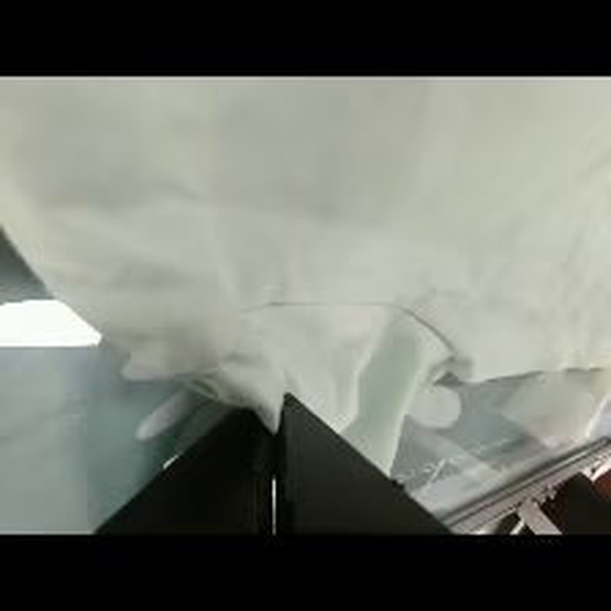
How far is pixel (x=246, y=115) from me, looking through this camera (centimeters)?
15.9 cm
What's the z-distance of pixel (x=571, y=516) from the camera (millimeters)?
593 mm
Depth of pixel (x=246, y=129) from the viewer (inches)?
6.3 in
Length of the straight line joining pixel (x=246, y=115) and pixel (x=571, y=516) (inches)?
22.0 in
